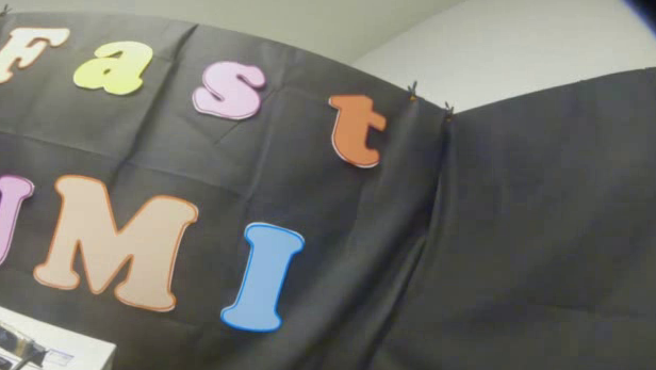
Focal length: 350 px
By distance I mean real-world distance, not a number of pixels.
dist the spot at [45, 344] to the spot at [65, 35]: 1041 millimeters
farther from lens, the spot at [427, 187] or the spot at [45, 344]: the spot at [427, 187]
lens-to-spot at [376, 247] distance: 914 millimeters
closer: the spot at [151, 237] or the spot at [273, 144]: the spot at [151, 237]
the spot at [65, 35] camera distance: 760 millimeters
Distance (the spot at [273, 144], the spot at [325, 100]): 262 millimeters
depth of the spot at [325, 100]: 1046 millimeters
